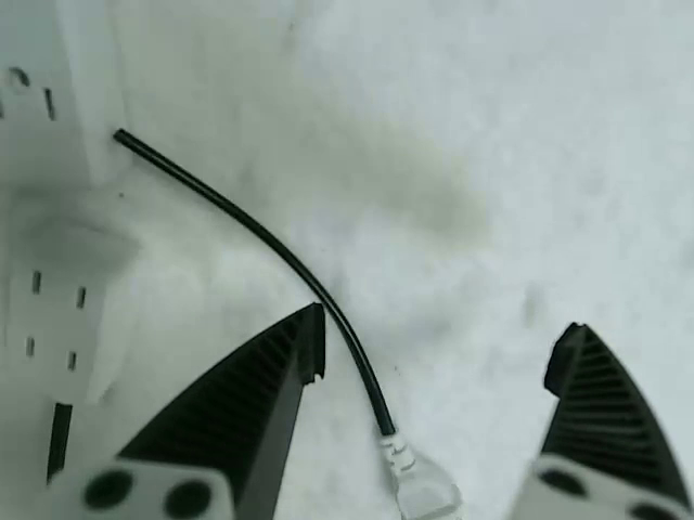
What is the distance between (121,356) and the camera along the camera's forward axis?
18.3cm

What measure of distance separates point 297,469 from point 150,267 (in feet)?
0.348

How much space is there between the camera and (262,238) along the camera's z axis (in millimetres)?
167

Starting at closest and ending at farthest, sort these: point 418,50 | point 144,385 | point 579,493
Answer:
point 579,493 → point 418,50 → point 144,385

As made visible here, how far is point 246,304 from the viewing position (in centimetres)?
18.1

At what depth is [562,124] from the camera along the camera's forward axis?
15.3 cm

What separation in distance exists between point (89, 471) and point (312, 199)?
0.110 m

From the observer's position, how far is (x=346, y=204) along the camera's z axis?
0.549 feet

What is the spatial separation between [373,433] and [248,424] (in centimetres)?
12.4

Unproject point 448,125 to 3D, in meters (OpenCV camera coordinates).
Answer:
(0.034, -0.041, 0.155)

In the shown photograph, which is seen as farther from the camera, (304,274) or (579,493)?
(304,274)

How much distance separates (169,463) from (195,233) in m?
0.101

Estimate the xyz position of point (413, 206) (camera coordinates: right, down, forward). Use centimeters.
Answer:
(2.5, -1.7, 16.7)

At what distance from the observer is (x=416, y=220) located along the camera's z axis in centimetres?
17.0

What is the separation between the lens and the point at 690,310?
0.175 metres

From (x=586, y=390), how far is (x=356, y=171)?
0.313ft

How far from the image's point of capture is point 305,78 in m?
0.150

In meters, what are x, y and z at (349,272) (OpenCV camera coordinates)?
(0.003, 0.006, 0.177)

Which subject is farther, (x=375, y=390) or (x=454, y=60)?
(x=375, y=390)

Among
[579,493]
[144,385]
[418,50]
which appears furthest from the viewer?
[144,385]

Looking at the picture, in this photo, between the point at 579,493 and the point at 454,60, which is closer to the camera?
the point at 579,493

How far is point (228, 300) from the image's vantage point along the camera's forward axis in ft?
0.591

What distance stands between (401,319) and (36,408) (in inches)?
5.76
